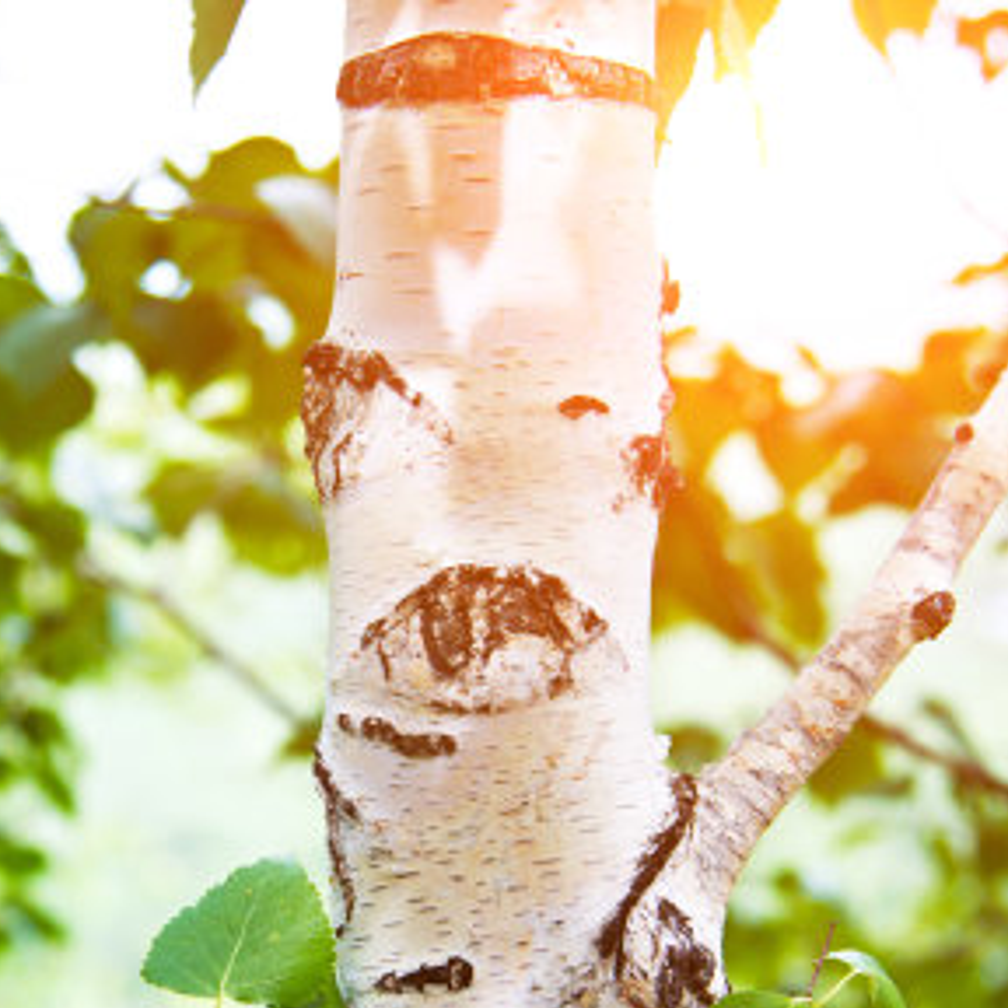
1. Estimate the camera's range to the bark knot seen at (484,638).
Along the camera's viewing axis, the bark knot seen at (484,638) is 39.3 centimeters out.
